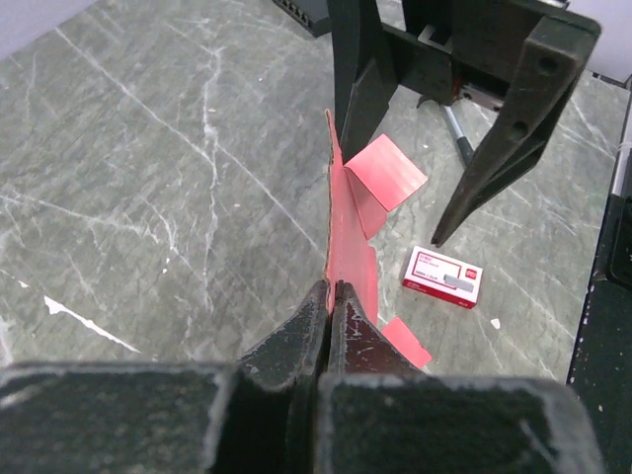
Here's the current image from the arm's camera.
object width the box at (x=439, y=276) (millimetres): 41
